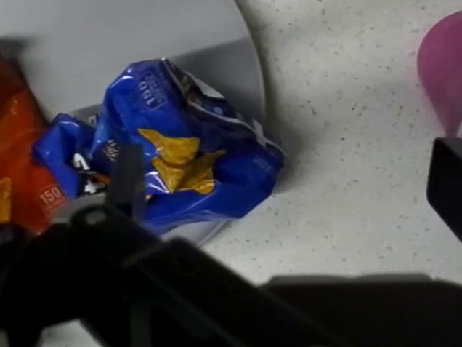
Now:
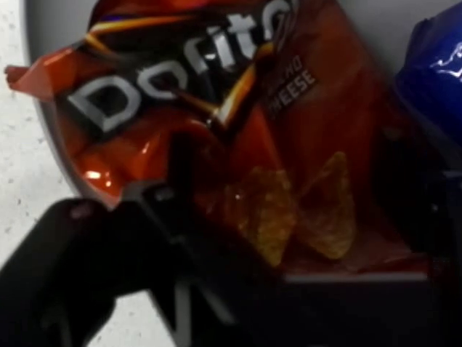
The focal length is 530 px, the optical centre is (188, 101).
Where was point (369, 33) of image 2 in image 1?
[50, 106]
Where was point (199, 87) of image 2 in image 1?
out of view
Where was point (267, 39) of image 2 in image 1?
out of view
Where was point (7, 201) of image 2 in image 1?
out of view
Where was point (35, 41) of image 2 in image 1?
out of view
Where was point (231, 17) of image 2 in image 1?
out of view
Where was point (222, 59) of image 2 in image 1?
out of view
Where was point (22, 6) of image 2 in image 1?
out of view
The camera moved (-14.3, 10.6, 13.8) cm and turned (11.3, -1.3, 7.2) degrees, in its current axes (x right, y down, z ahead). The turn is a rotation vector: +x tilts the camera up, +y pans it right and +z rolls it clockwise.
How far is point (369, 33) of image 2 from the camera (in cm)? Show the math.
Match in image 1: (50, 106)
Lens distortion: small
Without the rotation = (50, 106) rotated by (-11.3, 1.3, -7.2) degrees = (68, 229)
Parallax in x = 68 - 369 = -301 px
Pixels from centre = 68 - 188 = -120 px
Depth = (focal length × move right - pixels from centre × move ahead) / parallax = (530 × (-14.3) - (-120) × 13.8) / (-301) = (-7579 - (-1656)) / (-301) = -5923 / (-301) = 19.7 cm
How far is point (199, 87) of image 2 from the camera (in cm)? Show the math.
Match in image 1: out of view, so can't triangulate
Depth ≈ 15.2 cm
